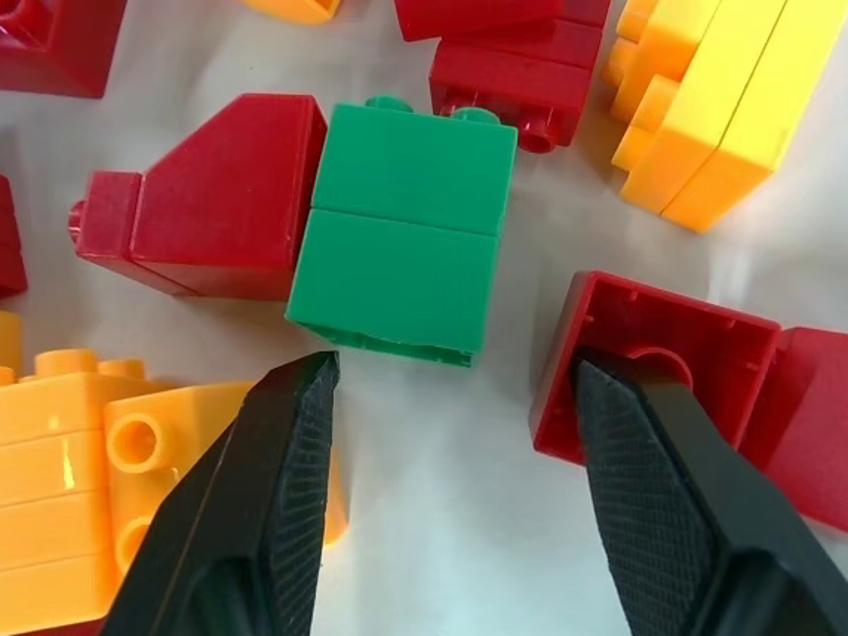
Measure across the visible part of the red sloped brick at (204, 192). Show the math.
Actual span ~ 3.7 cm
Edges: (92, 184), (309, 200)
Apparent span = sqrt((309 - 92)**2 + (200 - 184)**2) = 218 px
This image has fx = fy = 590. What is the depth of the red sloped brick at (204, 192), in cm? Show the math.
Distance = focal length * actual span / apparent span = 590 * 3.7 / 218 = 10.0 cm
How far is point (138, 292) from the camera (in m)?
0.116
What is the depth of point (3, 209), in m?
0.118
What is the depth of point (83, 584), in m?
0.084
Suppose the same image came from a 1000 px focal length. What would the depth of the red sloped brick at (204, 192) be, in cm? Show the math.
Distance = focal length * actual span / apparent span = 1000 * 3.7 / 218 = 17.0 cm
